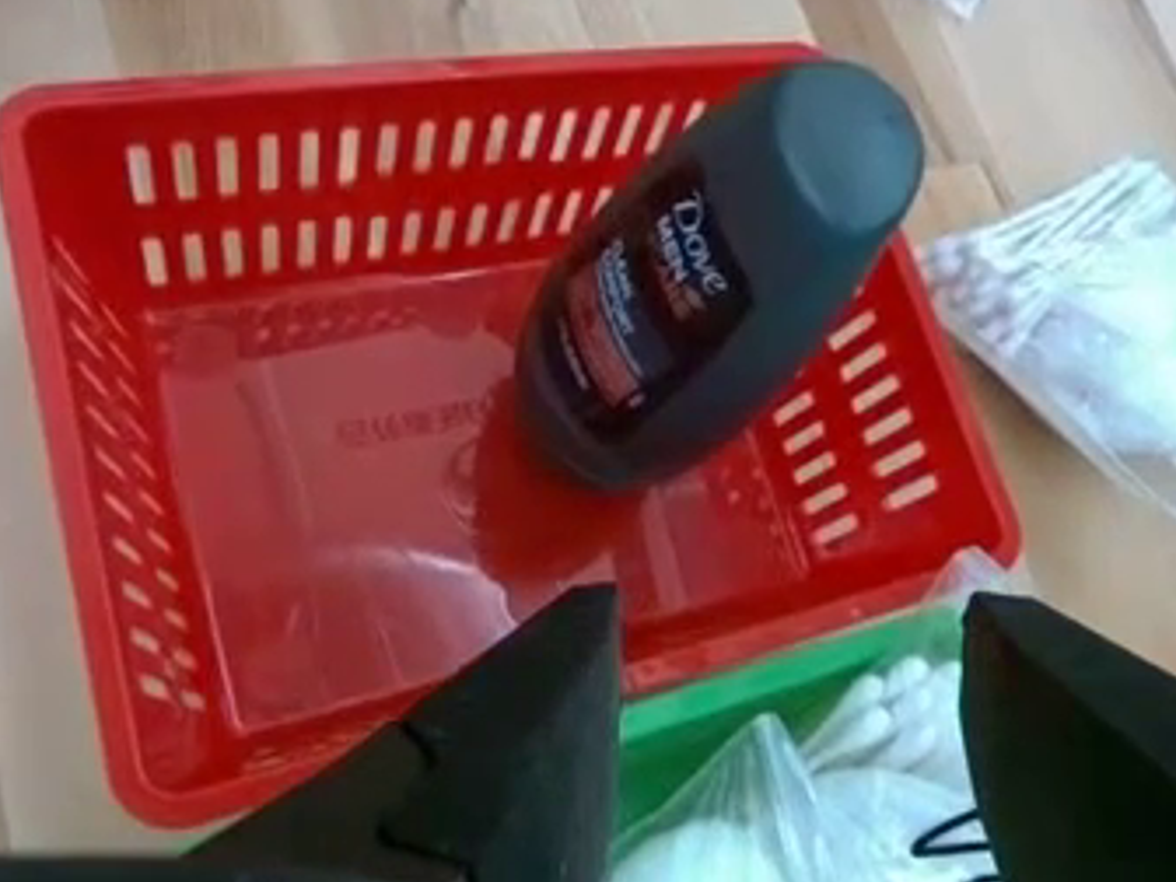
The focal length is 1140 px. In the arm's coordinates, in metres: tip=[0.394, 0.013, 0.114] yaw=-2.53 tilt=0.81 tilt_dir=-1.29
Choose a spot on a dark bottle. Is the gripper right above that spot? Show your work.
Dark bottle: pixel (701, 271)
Spot straight below the gripper: (519, 767)
Offset right in the picture ≈ 0.004 m
Offset up in the picture ≈ 0.062 m
Picture right, in the arm's axes = (cos(yaw), sin(yaw)) = (cos(-2.53), sin(-2.53)) = (-0.819, -0.574)
Picture up, in the arm's axes = (-sin(yaw), cos(yaw)) = (0.574, -0.819)
Move = offset right · picture right + offset up · picture up = 0.004 · (-0.819, -0.574) + 0.062 · (0.574, -0.819) = (0.032, -0.053) m
New position = tip + move = (0.394, 0.013) + (0.032, -0.053) = (0.426, -0.040) m
Length of the move = √(0.032² + (-0.053)²) = 0.062 m
Lined up (within 0.02 m)? 0.062 ≥ 0.02, so no
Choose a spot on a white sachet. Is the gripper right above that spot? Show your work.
White sachet: pixel (754, 852)
Spot straight below the gripper: (519, 767)
Offset right in the picture ≈ 0.025 m
Offset up in the picture ≈ -0.017 m
Picture right, in the arm's axes = (cos(yaw), sin(yaw)) = (cos(-2.53), sin(-2.53)) = (-0.819, -0.574)
Picture up, in the arm's axes = (-sin(yaw), cos(yaw)) = (0.574, -0.819)
Move = offset right · picture right + offset up · picture up = 0.025 · (-0.819, -0.574) + (-0.017) · (0.574, -0.819) = (-0.030, 0.000) m
New position = tip + move = (0.394, 0.013) + (-0.030, 0.000) = (0.364, 0.013) m
Length of the move = √((-0.030)² + 0.000²) = 0.030 m
Lined up (within 0.02 m)? 0.030 ≥ 0.02, so no
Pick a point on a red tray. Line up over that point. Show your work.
Red tray: pixel (197, 502)
Spot straight below the gripper: (519, 767)
Offset right in the picture ≈ -0.065 m
Offset up in the picture ≈ 0.046 m
Picture right, in the arm's axes = (cos(yaw), sin(yaw)) = (cos(-2.53), sin(-2.53)) = (-0.819, -0.574)
Picture up, in the arm's axes = (-sin(yaw), cos(yaw)) = (0.574, -0.819)
Move = offset right · picture right + offset up · picture up = -0.065 · (-0.819, -0.574) + 0.046 · (0.574, -0.819) = (0.080, 0.000) m
New position = tip + move = (0.394, 0.013) + (0.080, 0.000) = (0.474, 0.013) m
Length of the move = √(0.080² + 0.000²) = 0.080 m
Lined up before moving (within 0.02 m)? 0.080 ≥ 0.02, so no
